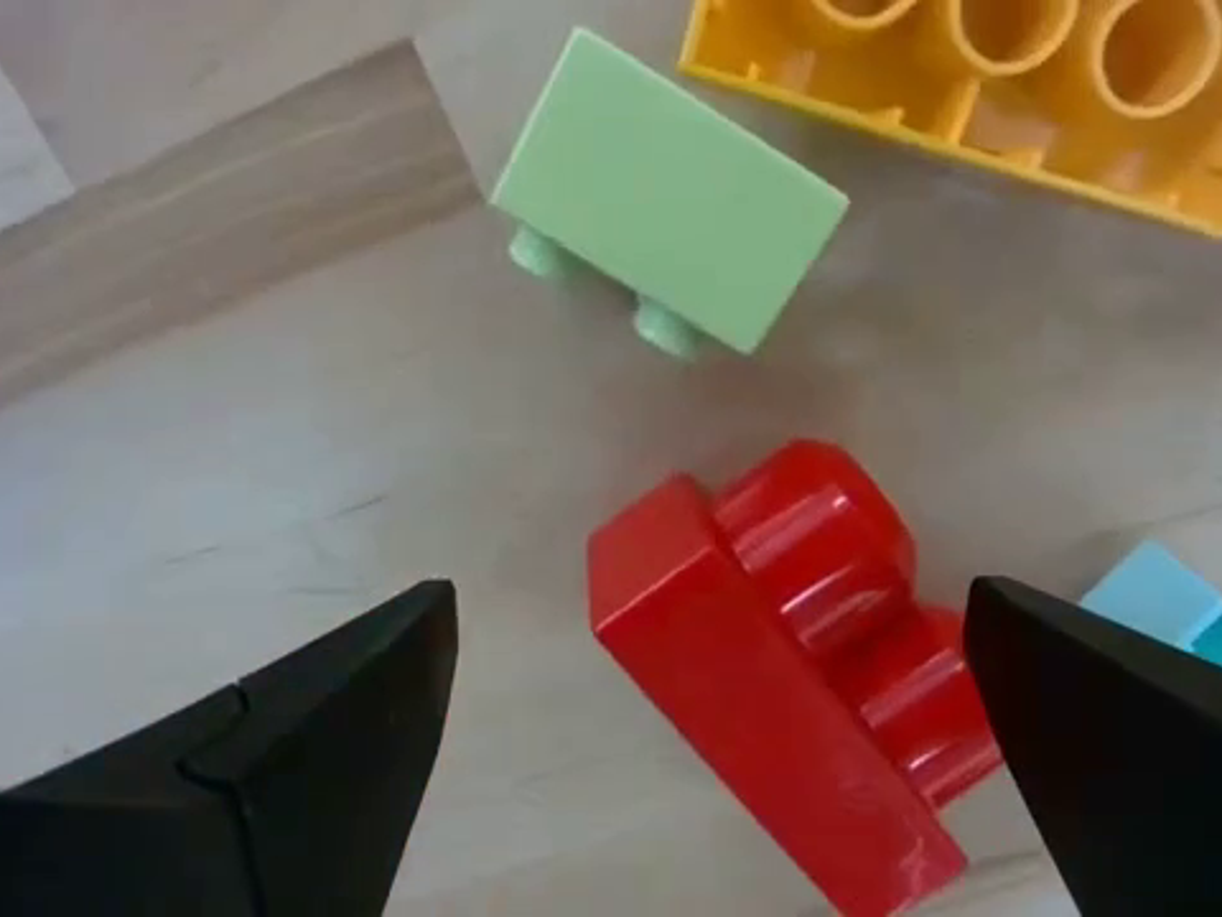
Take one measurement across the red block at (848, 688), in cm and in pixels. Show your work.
Actual span: about 5.9 cm
Edge pixels: (666, 482), (948, 801)
Apparent span = sqrt((948 - 666)^2 + (801 - 482)^2) = 426 px
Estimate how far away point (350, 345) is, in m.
0.121
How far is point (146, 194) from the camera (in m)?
0.114
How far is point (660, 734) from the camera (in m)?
0.144
